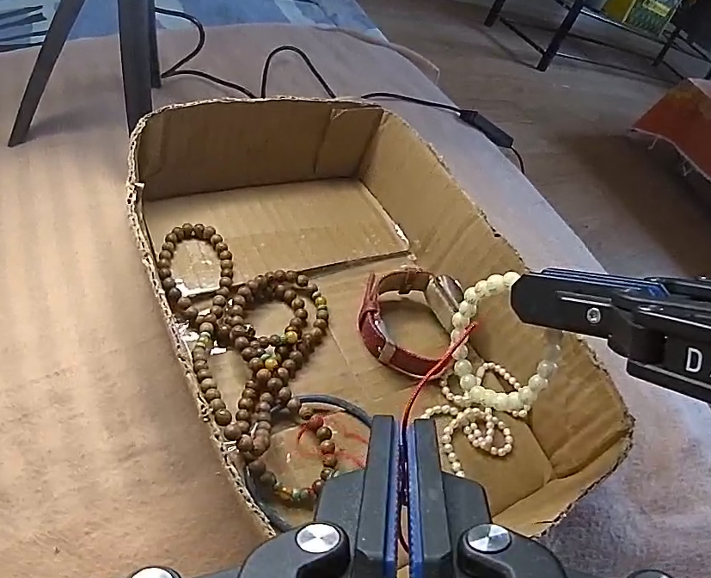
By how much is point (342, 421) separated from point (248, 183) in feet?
0.547

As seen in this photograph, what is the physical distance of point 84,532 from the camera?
182 mm

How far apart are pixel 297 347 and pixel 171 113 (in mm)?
144

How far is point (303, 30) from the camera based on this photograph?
1.682ft

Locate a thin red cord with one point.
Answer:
(439, 369)

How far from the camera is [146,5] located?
26.3cm

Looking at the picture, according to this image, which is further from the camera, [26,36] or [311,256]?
[26,36]

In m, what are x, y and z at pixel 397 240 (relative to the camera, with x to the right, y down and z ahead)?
(0.027, -0.031, 0.336)

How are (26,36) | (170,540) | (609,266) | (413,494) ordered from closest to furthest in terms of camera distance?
(413,494)
(170,540)
(26,36)
(609,266)

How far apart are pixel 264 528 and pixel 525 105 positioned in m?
1.445

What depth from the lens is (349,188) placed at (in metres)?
0.357

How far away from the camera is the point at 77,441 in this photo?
0.205 m

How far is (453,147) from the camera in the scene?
45.9cm

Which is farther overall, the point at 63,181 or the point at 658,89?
the point at 658,89

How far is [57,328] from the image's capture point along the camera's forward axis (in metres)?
0.236

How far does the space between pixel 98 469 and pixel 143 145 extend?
0.168 meters

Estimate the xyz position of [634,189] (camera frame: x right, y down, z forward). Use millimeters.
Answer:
(742, -271, 1258)

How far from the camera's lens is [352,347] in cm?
27.7
